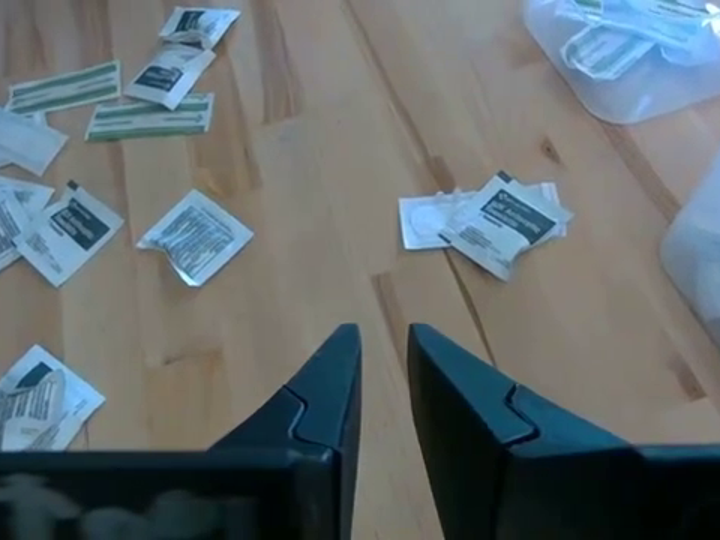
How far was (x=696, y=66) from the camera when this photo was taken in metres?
0.30

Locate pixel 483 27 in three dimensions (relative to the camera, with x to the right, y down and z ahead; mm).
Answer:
(87, -170, 342)

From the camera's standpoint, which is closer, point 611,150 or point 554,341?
point 554,341

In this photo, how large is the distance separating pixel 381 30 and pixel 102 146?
8.36 inches

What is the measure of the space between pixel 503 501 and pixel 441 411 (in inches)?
0.88

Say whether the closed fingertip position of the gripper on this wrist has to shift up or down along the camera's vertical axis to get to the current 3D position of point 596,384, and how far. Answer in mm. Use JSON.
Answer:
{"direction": "down", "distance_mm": 37}

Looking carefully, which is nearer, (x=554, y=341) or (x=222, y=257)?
(x=554, y=341)

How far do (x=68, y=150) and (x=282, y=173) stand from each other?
0.16 metres

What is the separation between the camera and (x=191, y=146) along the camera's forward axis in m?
0.32

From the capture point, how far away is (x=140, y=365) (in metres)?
0.26

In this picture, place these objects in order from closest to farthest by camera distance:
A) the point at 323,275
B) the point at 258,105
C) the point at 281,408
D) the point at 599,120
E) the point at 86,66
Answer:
the point at 281,408 < the point at 323,275 < the point at 599,120 < the point at 258,105 < the point at 86,66

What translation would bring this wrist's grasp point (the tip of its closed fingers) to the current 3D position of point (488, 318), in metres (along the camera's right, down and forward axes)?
(0.059, 0.007, 0.146)

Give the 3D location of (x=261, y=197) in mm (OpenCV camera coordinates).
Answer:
(-61, -45, 300)

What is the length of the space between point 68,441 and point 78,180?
0.553ft

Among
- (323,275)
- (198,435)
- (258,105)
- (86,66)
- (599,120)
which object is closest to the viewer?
(198,435)

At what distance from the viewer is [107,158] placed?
0.32 metres

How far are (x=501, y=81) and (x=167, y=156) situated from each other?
0.740ft

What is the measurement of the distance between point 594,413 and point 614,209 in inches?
4.50

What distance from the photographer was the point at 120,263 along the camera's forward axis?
0.29 metres

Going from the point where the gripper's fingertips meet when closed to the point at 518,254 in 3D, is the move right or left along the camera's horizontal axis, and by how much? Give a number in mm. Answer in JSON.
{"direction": "right", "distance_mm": 77}

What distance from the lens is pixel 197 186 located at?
308 millimetres

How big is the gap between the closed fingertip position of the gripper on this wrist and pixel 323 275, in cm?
16.8

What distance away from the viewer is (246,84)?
34.1 cm

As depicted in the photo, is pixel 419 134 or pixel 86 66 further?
pixel 86 66

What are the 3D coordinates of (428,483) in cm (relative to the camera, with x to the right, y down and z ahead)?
(3.1, 9.8, 22.5)

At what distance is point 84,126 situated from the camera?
0.34 meters

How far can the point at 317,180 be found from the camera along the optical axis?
0.30m
